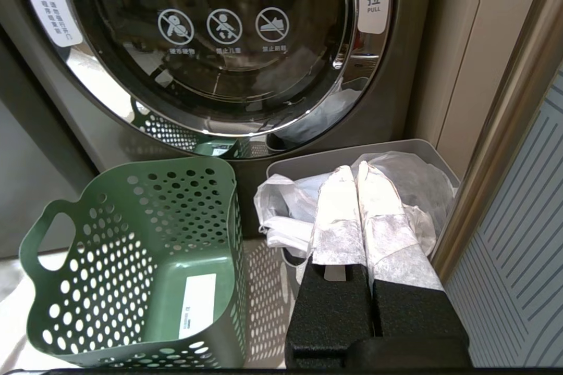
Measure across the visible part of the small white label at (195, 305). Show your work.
True size ≈ 7.5 cm
Endpoints: (182, 304), (213, 308)
Apparent size = sqrt((213 - 182)^2 + (308 - 304)^2) = 31 px
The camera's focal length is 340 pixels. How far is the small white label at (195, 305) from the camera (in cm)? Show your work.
Depth = focal length * true size / apparent size = 340 * 7.5 / 31 = 82.3 cm
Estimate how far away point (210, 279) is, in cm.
82.3
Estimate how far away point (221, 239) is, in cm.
83.7
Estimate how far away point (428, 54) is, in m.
0.637
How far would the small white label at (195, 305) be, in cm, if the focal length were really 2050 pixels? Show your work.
Depth = focal length * true size / apparent size = 2050 * 7.5 / 31 = 496.0 cm
